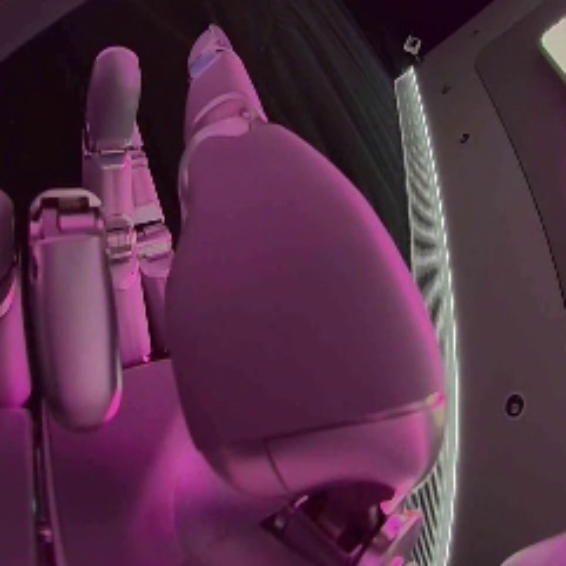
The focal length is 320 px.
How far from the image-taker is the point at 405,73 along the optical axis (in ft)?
9.934

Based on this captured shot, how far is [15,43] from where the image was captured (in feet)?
0.670

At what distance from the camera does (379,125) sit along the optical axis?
2158mm

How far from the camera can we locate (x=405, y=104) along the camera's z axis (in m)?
2.867

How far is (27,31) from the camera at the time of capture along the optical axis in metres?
0.214

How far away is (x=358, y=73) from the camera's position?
79.10 inches
